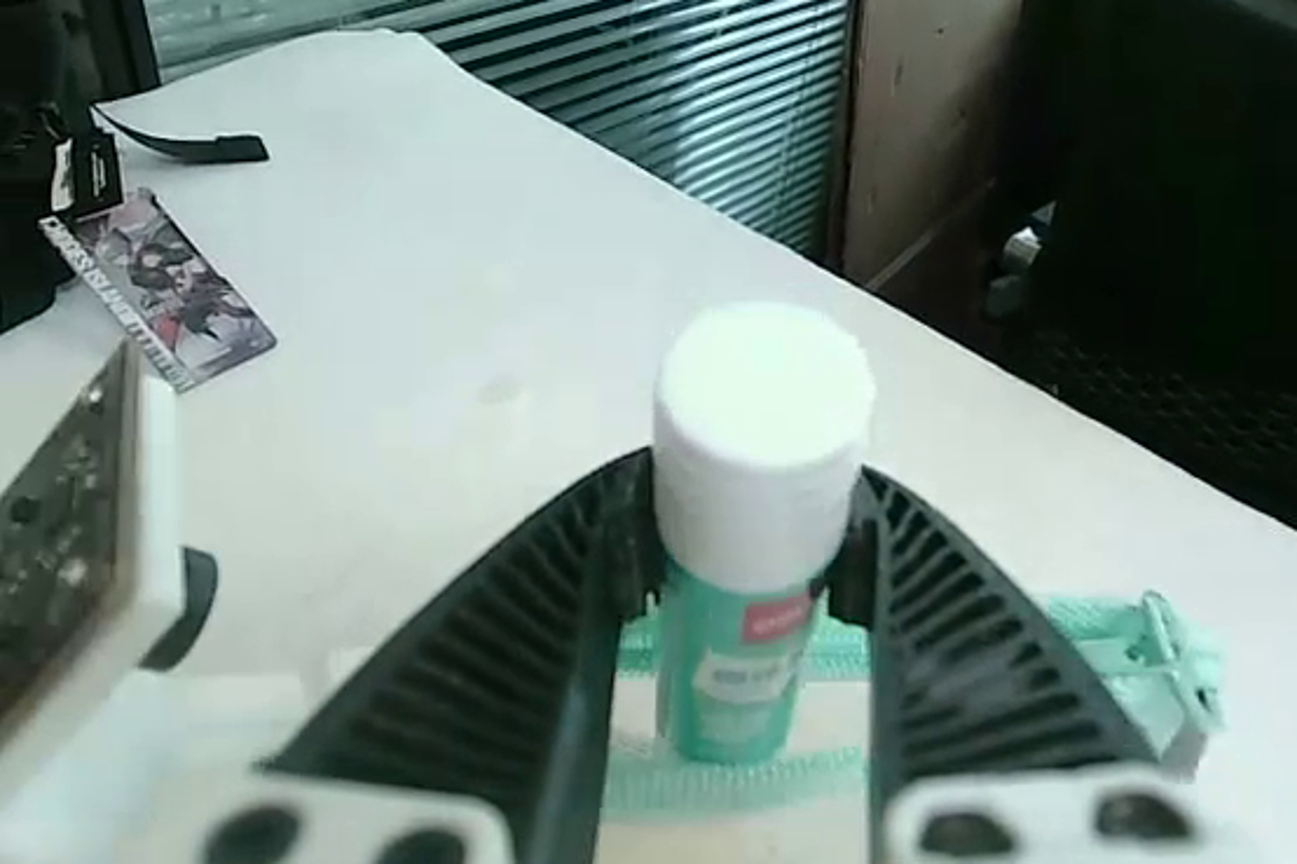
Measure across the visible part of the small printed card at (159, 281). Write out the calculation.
Physical size ≈ 4.5 cm
Edges: (117, 317), (197, 250)
Apparent size = √((197 − 117)² + (317 − 250)²) = 104 px
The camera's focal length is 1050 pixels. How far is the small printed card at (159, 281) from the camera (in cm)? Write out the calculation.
Depth = focal length × physical size ÷ apparent size = 1050 × 4.5 ÷ 104 = 45.4 cm
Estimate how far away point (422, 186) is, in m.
0.56
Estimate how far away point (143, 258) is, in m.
0.46
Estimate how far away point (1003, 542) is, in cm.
45.3
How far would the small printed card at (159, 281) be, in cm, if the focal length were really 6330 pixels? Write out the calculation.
Depth = focal length × physical size ÷ apparent size = 6330 × 4.5 ÷ 104 = 273.9 cm
